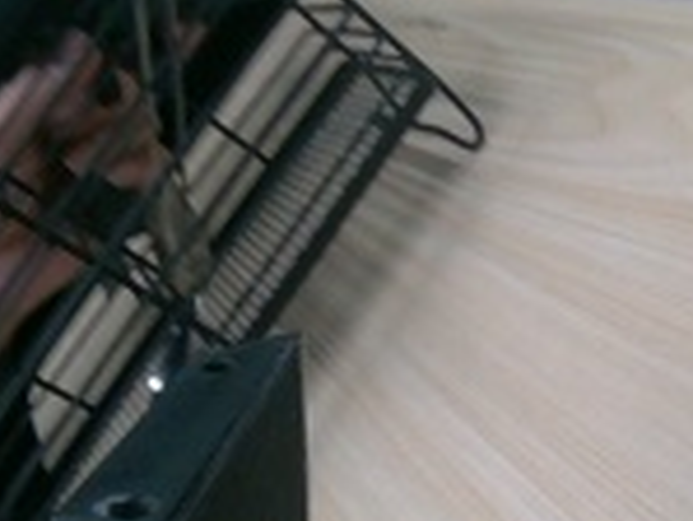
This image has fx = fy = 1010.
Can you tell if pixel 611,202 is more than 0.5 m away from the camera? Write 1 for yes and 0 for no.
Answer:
0
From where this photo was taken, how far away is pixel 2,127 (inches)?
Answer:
16.9 in.
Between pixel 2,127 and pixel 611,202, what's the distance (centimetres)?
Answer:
26.8 cm.
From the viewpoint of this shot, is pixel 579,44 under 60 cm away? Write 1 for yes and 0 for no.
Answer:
1
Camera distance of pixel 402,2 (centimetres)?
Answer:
46.0 cm.
